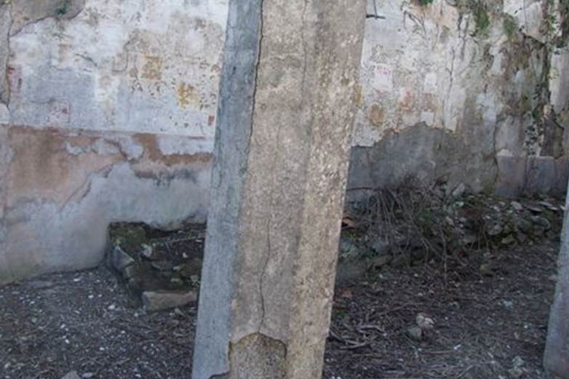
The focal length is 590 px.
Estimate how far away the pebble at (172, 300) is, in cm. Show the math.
Edges: (141, 300), (197, 299)
Real size ≈ 31.1 cm
Apparent size = √((197 − 141)² + (300 − 299)²) = 56 px
Depth = focal length × real size ÷ apparent size = 590 × 31.1 ÷ 56 = 327.7 cm
